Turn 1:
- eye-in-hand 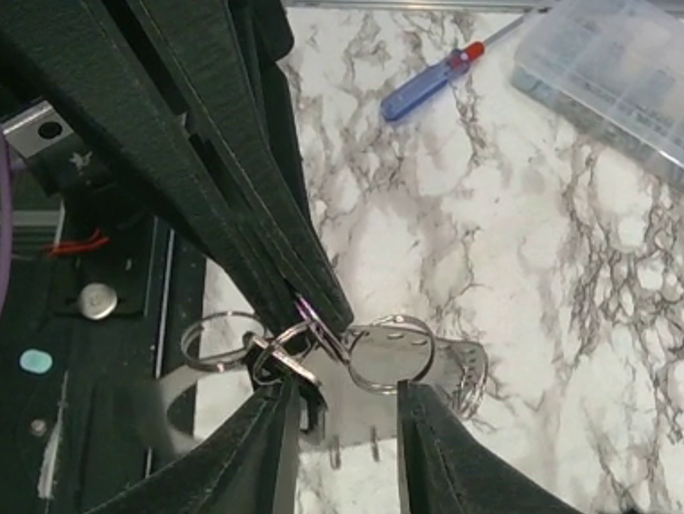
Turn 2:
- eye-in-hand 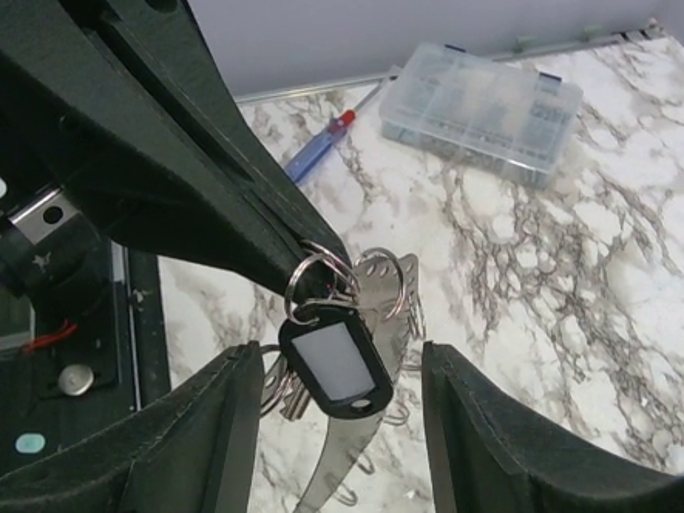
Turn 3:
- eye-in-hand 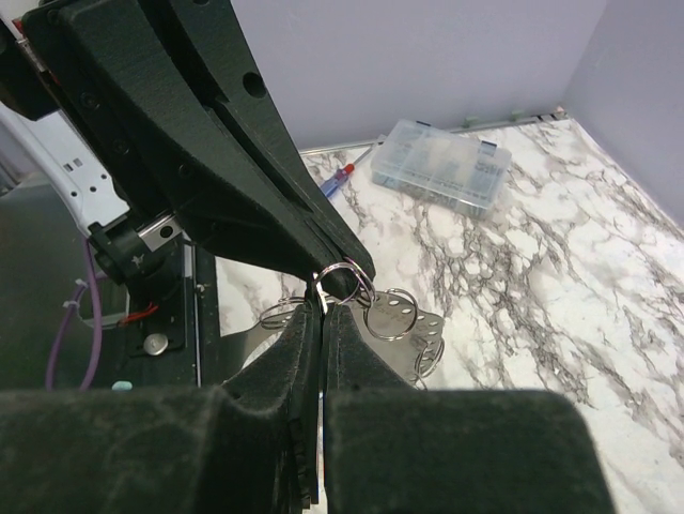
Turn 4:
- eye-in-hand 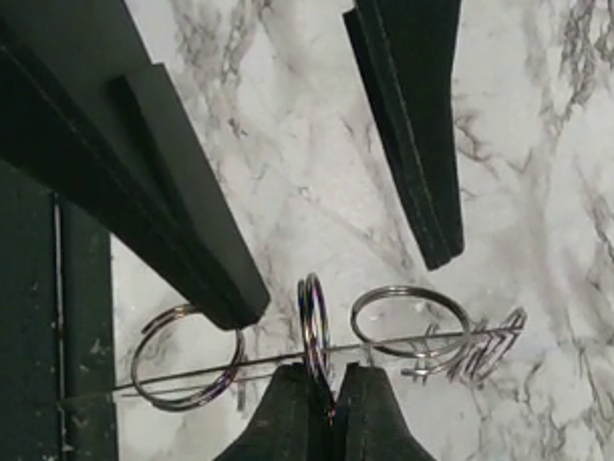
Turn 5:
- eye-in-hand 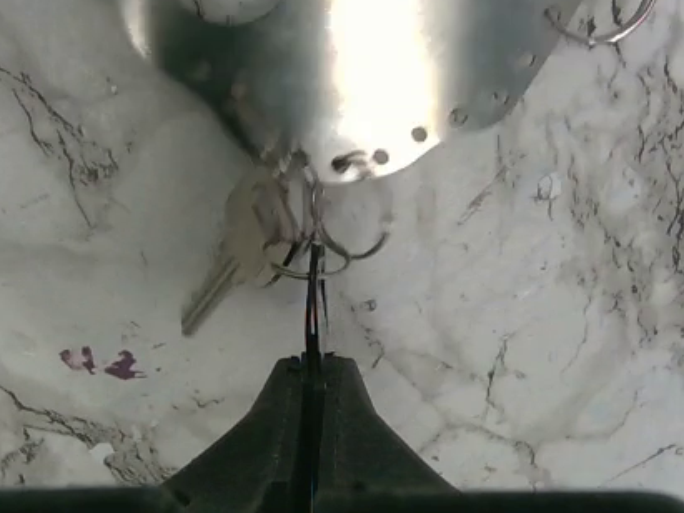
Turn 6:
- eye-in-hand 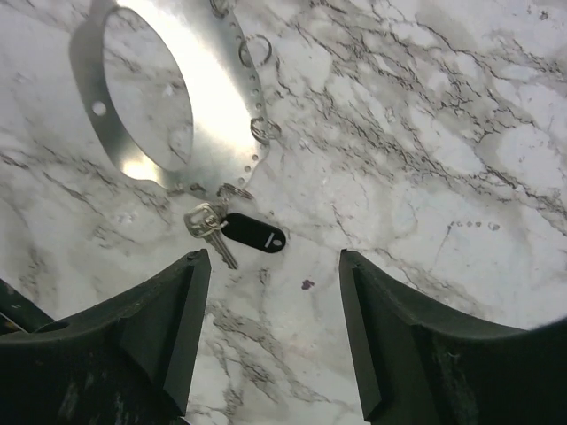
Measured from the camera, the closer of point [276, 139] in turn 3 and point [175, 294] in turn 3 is point [276, 139] in turn 3.
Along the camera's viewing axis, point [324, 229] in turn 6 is twenty-six centimetres out.
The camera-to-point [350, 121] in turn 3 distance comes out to seventy-eight centimetres.
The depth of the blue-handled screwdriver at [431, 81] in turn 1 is sixty-four centimetres.
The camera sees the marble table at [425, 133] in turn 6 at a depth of twenty-six centimetres.
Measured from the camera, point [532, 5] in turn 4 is fifty-two centimetres away.
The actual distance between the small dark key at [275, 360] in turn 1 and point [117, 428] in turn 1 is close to thirty-nine centimetres.
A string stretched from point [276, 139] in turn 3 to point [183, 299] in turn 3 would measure forty-six centimetres.
